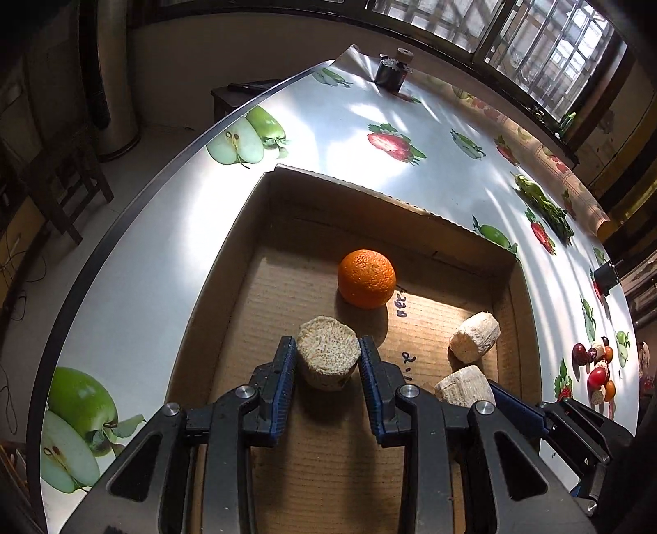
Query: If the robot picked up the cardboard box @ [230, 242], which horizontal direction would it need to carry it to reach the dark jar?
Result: right
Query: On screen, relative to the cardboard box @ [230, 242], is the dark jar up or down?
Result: up
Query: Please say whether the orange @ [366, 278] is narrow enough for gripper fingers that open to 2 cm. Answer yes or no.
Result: no
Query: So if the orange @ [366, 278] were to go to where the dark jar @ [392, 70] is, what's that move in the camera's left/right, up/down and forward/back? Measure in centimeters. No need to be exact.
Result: right by 10 cm; up by 39 cm; forward by 22 cm
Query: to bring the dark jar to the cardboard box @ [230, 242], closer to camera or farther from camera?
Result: closer
